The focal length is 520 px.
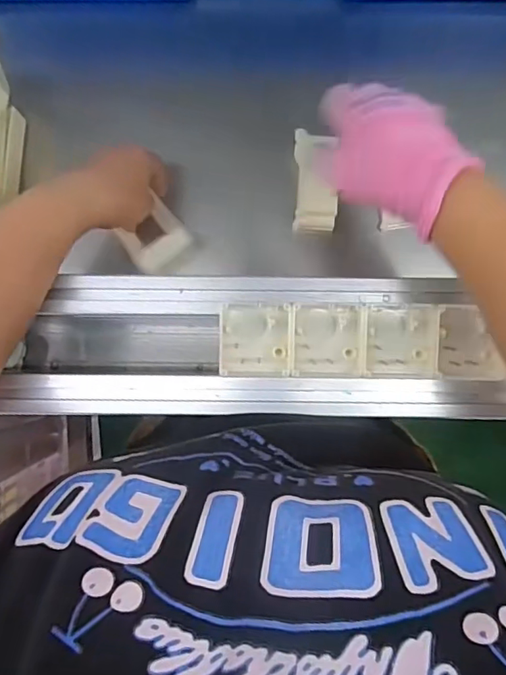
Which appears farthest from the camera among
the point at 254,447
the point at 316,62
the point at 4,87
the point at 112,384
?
the point at 316,62

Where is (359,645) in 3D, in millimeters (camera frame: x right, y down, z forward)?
(39, 112, 191)

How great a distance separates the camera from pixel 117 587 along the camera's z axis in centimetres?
19.8

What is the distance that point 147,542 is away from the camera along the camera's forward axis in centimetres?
21.6

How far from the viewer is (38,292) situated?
1.184 feet

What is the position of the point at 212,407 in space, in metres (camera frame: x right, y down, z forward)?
(-0.031, 0.053, 0.399)

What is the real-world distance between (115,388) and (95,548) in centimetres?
17.9

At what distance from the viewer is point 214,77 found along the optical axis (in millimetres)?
630

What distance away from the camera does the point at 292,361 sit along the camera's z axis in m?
0.366

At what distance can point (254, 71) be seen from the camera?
2.073 feet

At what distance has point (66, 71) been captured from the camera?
1.870 feet

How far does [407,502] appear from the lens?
0.240 metres

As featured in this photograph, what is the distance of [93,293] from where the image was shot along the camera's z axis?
379 mm

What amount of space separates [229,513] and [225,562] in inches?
0.88

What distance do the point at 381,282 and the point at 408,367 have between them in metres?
0.063

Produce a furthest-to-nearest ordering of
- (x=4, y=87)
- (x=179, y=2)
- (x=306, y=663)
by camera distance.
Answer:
(x=179, y=2)
(x=4, y=87)
(x=306, y=663)

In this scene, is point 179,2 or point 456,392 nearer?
point 456,392

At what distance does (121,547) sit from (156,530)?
16mm

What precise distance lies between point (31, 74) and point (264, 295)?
15.54 inches

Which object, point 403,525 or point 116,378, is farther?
point 116,378

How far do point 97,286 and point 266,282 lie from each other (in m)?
0.124

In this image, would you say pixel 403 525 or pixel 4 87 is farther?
pixel 4 87

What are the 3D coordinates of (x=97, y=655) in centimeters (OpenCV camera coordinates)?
(-5.3, 10.9, 17.8)
